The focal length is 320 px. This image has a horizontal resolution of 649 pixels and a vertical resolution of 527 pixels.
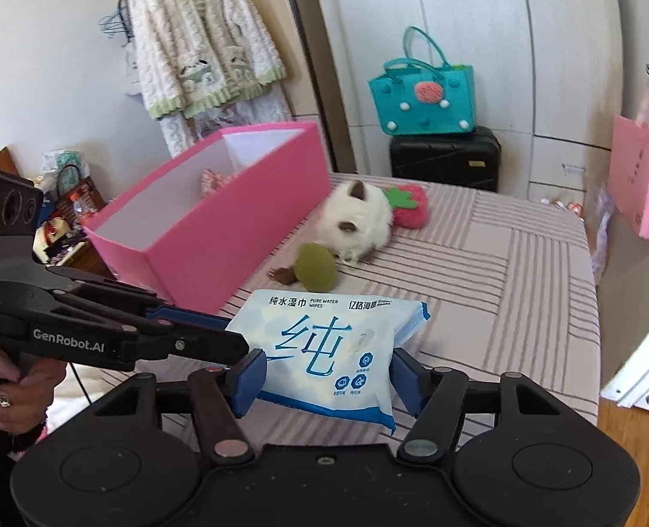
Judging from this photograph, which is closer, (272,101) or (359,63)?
(359,63)

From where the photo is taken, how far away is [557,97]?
753 mm

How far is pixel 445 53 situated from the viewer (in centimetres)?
84.6

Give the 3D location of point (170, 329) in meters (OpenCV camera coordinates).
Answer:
(-0.074, 0.031, 0.139)

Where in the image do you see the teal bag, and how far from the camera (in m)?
[424,97], 0.819 m

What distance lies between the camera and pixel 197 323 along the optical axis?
0.636ft

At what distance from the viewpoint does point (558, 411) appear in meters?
0.058

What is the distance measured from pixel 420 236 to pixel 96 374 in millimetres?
412

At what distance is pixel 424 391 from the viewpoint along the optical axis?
0.087m

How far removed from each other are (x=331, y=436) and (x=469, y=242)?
0.251m

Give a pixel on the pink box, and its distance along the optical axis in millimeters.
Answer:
(209, 231), 299 millimeters

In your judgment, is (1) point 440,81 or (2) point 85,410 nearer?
(2) point 85,410

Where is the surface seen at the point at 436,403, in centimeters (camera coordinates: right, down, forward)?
(2.8, 3.4, 7.1)

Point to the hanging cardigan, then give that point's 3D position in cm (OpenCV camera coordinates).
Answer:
(205, 46), at (-42.1, -78.6, 89.9)

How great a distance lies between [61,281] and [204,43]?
3.698ft

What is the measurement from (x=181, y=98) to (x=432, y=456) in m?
1.152

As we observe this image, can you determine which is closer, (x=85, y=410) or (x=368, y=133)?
(x=85, y=410)

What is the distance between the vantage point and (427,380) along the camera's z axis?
3.56 inches

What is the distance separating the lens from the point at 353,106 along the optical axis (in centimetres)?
112.1

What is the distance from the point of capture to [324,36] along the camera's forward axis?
1019 millimetres
